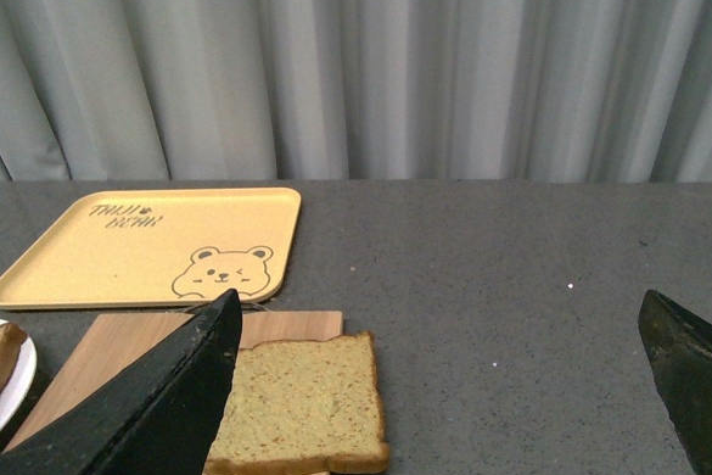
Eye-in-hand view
From the wrist cam's viewpoint, getting the tool on the plate located at 20,383 means going down.
Counting only the direction the gripper points, the plate located at 20,383 is ahead of the jaw tips by 182 mm.
Relative to my fingers, the plate located at 20,383 is on my left.
